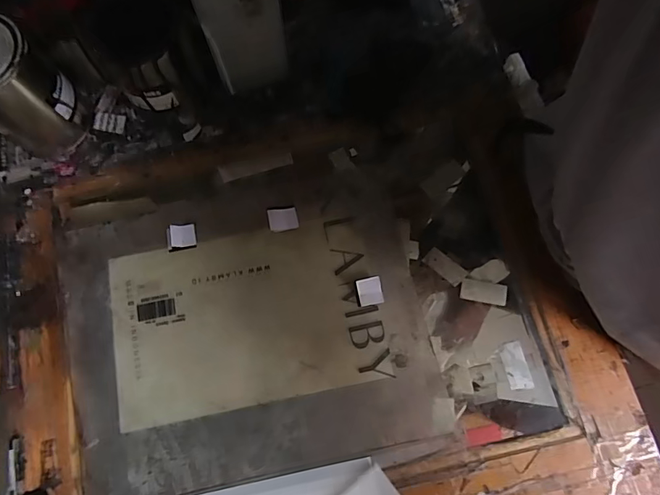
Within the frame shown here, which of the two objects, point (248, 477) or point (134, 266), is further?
point (134, 266)

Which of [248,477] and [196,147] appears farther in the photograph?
[196,147]

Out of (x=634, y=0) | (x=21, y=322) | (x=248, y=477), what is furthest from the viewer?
(x=21, y=322)

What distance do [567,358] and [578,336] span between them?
0.099ft

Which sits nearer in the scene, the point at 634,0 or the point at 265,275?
the point at 634,0

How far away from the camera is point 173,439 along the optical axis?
505mm

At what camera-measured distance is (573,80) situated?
0.367 metres

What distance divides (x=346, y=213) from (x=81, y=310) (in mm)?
359

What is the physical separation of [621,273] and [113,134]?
0.620m

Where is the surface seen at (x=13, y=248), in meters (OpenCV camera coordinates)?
(-0.418, 0.001, 0.567)

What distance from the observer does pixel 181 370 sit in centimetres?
51.8

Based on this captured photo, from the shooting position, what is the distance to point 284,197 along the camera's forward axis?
581mm

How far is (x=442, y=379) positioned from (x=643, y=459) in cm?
23.5

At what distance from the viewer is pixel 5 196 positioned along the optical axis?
58.1cm

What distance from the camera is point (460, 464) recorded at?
0.494 metres

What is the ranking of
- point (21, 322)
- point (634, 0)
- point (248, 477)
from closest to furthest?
point (634, 0) → point (248, 477) → point (21, 322)

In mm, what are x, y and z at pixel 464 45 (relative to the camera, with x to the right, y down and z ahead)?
(197, -296, 640)

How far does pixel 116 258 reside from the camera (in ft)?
1.845

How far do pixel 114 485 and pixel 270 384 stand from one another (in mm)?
206

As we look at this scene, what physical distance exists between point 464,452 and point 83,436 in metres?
0.446

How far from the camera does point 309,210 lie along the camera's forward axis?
574mm

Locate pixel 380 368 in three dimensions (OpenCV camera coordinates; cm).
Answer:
(6.0, 14.6, 52.3)

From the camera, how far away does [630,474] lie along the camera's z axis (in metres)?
0.491
